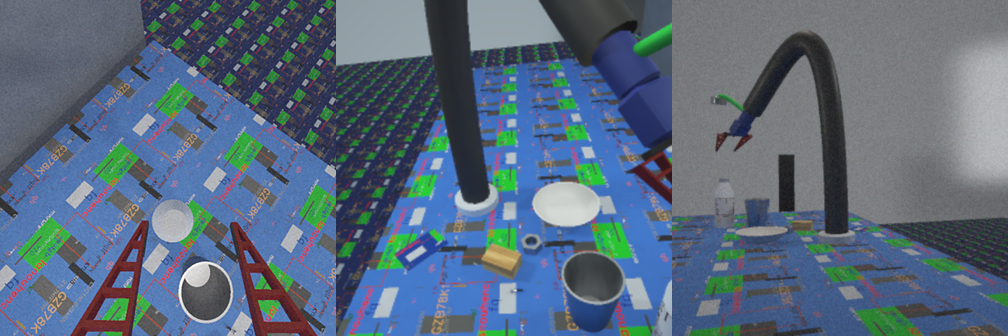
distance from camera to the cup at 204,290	0.320 meters
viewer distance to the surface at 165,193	0.375 meters
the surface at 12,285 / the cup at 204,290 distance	0.334 meters
